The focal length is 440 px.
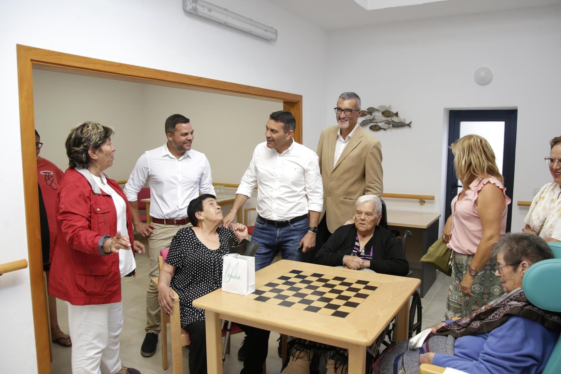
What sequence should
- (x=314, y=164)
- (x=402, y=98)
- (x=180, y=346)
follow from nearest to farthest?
(x=180, y=346), (x=314, y=164), (x=402, y=98)

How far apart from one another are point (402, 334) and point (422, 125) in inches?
126

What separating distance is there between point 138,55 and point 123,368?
6.86ft

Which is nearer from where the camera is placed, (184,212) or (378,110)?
(184,212)

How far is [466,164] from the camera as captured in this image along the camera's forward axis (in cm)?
246

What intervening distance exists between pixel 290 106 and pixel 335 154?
1579 millimetres

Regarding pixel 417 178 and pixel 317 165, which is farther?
pixel 417 178

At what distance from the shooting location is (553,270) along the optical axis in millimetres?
1480

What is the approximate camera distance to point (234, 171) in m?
6.78

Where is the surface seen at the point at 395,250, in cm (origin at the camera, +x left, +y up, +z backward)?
(-74, -41, -278)

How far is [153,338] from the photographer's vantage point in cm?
329

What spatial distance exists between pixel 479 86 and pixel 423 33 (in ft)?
2.92

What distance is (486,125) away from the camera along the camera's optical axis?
5.03 meters

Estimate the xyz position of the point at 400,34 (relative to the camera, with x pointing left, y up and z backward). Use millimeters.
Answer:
(-1413, 1794, -5117)

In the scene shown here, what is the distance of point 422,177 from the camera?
5159mm

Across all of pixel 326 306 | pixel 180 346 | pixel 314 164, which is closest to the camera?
pixel 326 306

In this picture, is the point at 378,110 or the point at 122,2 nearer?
the point at 122,2

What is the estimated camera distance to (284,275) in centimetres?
256

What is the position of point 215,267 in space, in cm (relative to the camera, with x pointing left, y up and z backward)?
(39, -49, -264)

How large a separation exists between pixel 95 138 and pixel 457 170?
2.06m

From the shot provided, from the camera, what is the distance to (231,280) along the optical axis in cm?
224

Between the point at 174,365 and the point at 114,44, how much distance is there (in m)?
2.02

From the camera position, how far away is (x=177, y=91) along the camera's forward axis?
286 inches
